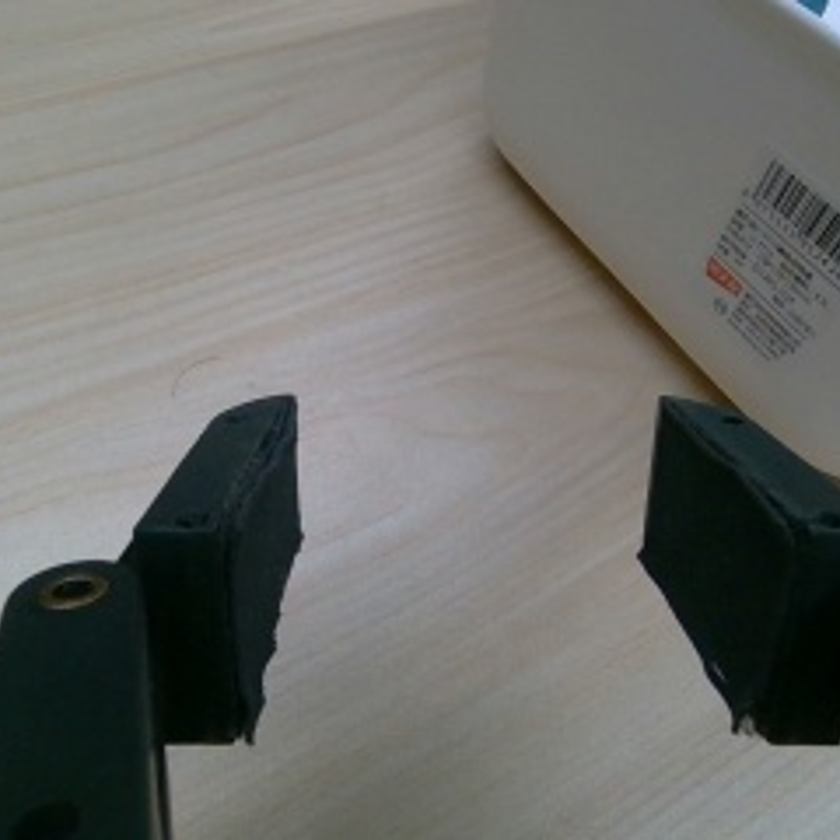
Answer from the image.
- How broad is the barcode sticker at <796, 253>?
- 2.6 cm
